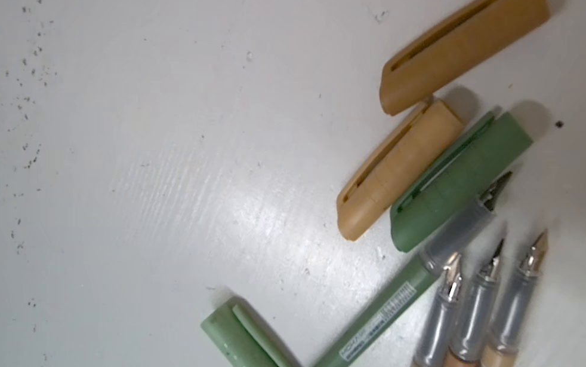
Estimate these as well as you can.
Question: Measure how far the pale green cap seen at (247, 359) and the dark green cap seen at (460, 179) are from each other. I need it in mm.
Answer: My estimate is 116 mm.

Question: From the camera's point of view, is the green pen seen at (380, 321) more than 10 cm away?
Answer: yes

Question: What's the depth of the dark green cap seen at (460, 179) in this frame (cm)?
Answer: About 12.5 cm from the camera.

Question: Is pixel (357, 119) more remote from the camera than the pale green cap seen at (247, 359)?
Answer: no

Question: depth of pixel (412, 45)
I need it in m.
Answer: It's about 0.131 m away.

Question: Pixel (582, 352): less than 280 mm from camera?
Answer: yes

